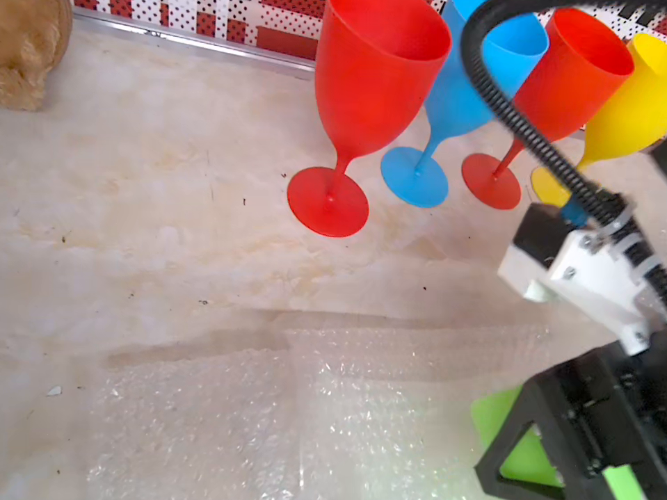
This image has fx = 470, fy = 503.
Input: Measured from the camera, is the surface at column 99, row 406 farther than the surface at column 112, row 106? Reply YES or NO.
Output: NO
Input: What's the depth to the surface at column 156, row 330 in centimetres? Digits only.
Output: 33
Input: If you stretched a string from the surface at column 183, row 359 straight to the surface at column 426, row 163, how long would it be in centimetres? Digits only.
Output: 28
